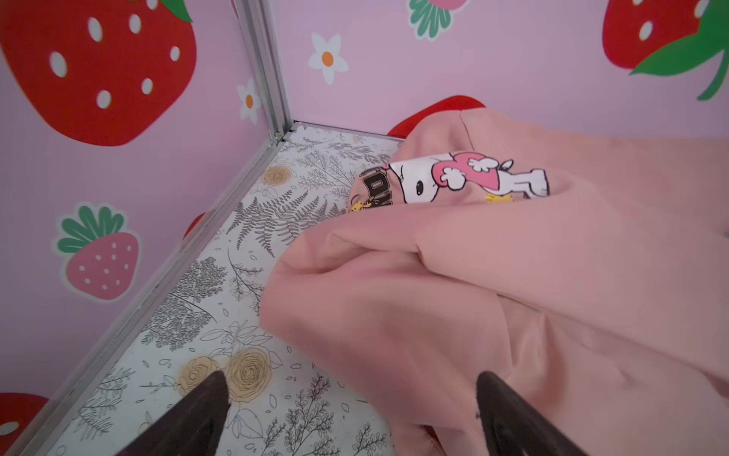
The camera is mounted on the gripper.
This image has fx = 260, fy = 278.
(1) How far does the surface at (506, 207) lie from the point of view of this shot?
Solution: The surface at (506, 207) sits about 6.8 in away.
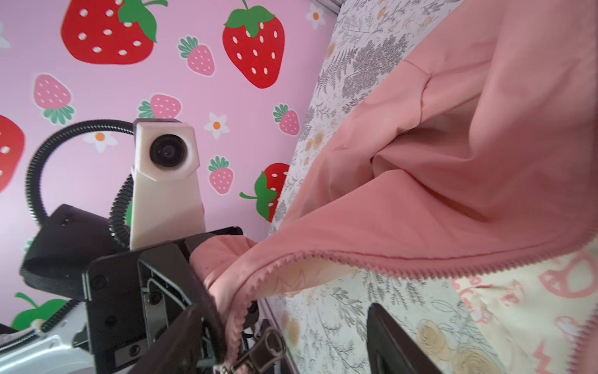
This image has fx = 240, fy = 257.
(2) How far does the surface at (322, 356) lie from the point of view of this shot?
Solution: The surface at (322, 356) sits about 14.0 in away.
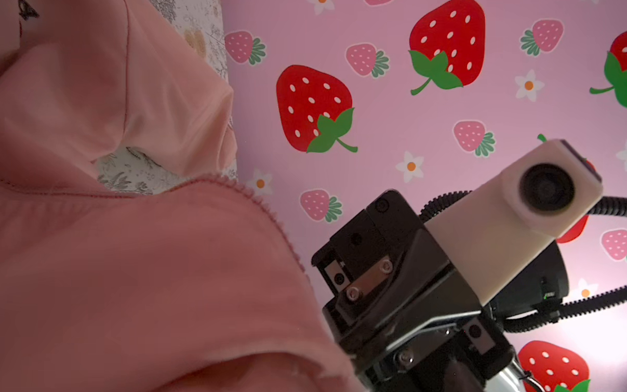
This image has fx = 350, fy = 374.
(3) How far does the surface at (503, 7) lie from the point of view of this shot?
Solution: The surface at (503, 7) sits about 26.8 in away.
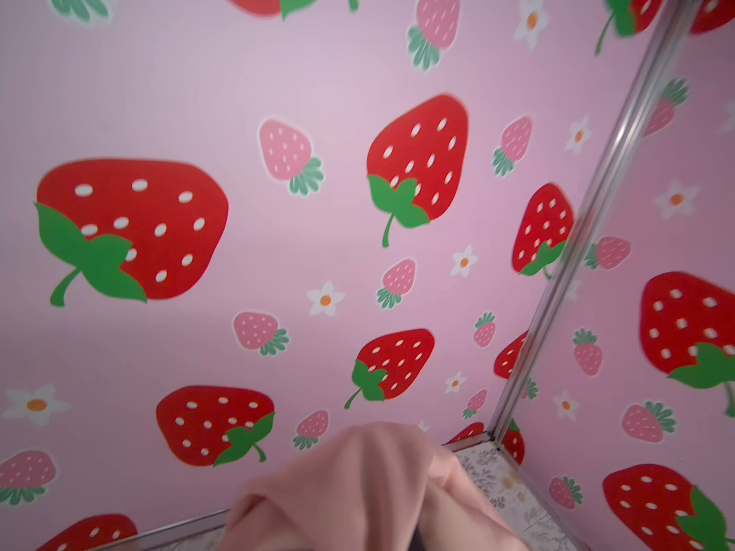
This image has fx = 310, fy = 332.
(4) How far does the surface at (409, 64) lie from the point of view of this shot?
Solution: The surface at (409, 64) sits about 16.3 in away.
